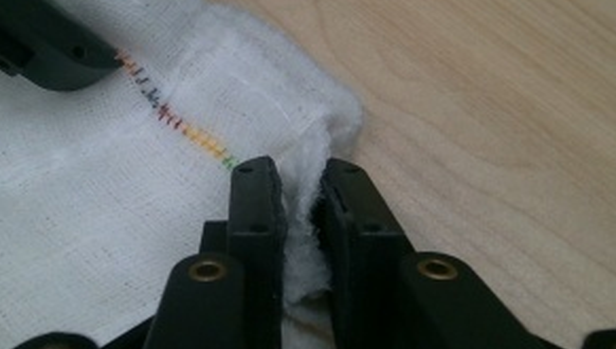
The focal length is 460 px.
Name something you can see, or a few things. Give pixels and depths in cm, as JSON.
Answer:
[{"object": "cloth", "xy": [1, 204], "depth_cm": 9.0}]

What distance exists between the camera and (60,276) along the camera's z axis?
0.086m

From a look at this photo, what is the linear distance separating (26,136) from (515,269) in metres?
0.117

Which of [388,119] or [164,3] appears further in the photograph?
[388,119]

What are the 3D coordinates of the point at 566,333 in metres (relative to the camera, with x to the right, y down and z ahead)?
(0.057, 0.035, 0.110)

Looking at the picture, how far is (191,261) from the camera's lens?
66mm

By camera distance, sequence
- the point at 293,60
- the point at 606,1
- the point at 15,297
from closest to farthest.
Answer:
the point at 15,297
the point at 293,60
the point at 606,1

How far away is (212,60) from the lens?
104mm

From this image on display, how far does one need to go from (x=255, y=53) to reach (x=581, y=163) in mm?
88

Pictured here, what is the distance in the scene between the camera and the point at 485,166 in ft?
0.406

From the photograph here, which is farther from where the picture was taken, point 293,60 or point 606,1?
point 606,1

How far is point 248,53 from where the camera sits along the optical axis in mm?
104

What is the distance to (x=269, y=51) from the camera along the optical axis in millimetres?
107

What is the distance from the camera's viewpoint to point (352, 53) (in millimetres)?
135

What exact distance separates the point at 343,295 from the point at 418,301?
15mm

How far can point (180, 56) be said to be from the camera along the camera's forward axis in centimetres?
10.5

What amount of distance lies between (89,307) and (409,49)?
0.107 m

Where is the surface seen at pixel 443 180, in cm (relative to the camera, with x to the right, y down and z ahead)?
(3.4, 0.2, 12.2)
